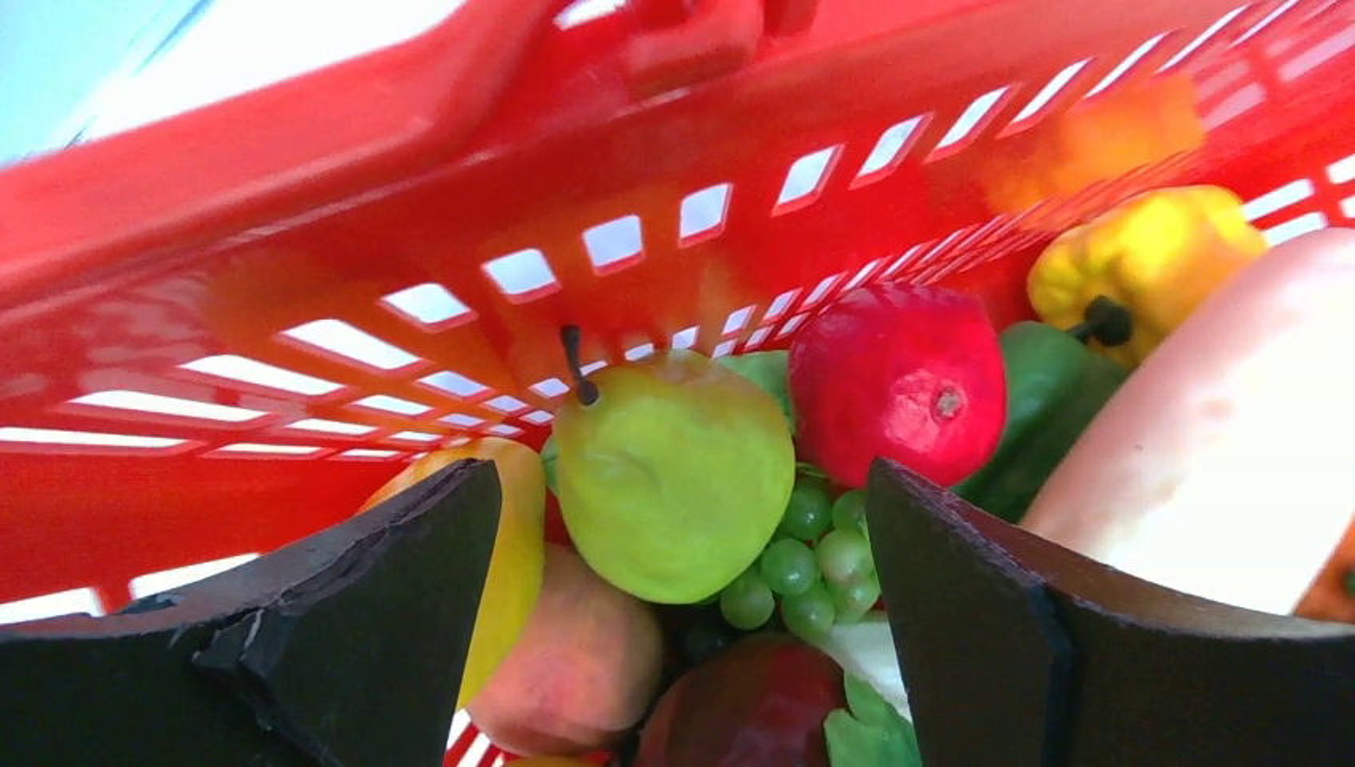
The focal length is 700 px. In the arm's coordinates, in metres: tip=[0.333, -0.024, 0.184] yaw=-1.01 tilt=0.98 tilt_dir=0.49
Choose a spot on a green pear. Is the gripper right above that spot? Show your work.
Green pear: at (671, 481)
Where the gripper would land: (671, 473)
Gap right in the image ~ 0.000 m
Gap up in the image ~ -0.002 m
Image right, in the arm's axes = (cos(yaw), sin(yaw)) = (cos(-1.01), sin(-1.01)) = (0.532, -0.847)
Image up, in the arm's axes = (-sin(yaw), cos(yaw)) = (0.847, 0.532)
Move = gap right * image right + gap up * image up = 0.000 * (0.532, -0.847) + (-0.002) * (0.847, 0.532) = (-0.002, -0.001) m
Goal = tip + move = (0.333, -0.024) + (-0.002, -0.001) = (0.331, -0.025) m
Length of the move = sqrt((-0.002)**2 + (-0.001)**2) = 0.002 m
Lined up (within 0.02 m)? 0.002 < 0.02, so yes
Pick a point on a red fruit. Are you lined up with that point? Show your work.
Red fruit: at (895, 376)
Where the gripper would land: (671, 473)
Gap right in the image ~ 0.070 m
Gap up in the image ~ 0.028 m
Image right, in the arm's axes = (cos(yaw), sin(yaw)) = (cos(-1.01), sin(-1.01)) = (0.532, -0.847)
Image up, in the arm's axes = (-sin(yaw), cos(yaw)) = (0.847, 0.532)
Move = gap right * image right + gap up * image up = 0.070 * (0.532, -0.847) + 0.028 * (0.847, 0.532) = (0.061, -0.044) m
Goal = tip + move = (0.333, -0.024) + (0.061, -0.044) = (0.394, -0.068) m
Length of the move = sqrt(0.061**2 + (-0.044)**2) = 0.075 m
Lined up (within 0.02 m)? 0.075 >= 0.02, so no
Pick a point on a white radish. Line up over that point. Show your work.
White radish: at (1216, 433)
Where the gripper would land: (671, 473)
Gap right in the image ~ 0.154 m
Gap up in the image ~ 0.011 m
Image right, in the arm's axes = (cos(yaw), sin(yaw)) = (cos(-1.01), sin(-1.01)) = (0.532, -0.847)
Image up, in the arm's axes = (-sin(yaw), cos(yaw)) = (0.847, 0.532)
Move = gap right * image right + gap up * image up = 0.154 * (0.532, -0.847) + 0.011 * (0.847, 0.532) = (0.091, -0.125) m
Goal = tip + move = (0.333, -0.024) + (0.091, -0.125) = (0.424, -0.149) m
Length of the move = sqrt(0.091**2 + (-0.125)**2) = 0.155 m
Already lined up (within 0.02 m)? 0.155 >= 0.02, so no
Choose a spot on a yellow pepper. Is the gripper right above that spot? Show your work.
Yellow pepper: at (1143, 258)
Where the gripper would land: (671, 473)
Gap right in the image ~ 0.182 m
Gap up in the image ~ 0.078 m
Image right, in the arm's axes = (cos(yaw), sin(yaw)) = (cos(-1.01), sin(-1.01)) = (0.532, -0.847)
Image up, in the arm's axes = (-sin(yaw), cos(yaw)) = (0.847, 0.532)
Move = gap right * image right + gap up * image up = 0.182 * (0.532, -0.847) + 0.078 * (0.847, 0.532) = (0.163, -0.113) m
Goal = tip + move = (0.333, -0.024) + (0.163, -0.113) = (0.496, -0.137) m
Length of the move = sqrt(0.163**2 + (-0.113)**2) = 0.198 m
Lined up (within 0.02 m)? 0.198 >= 0.02, so no
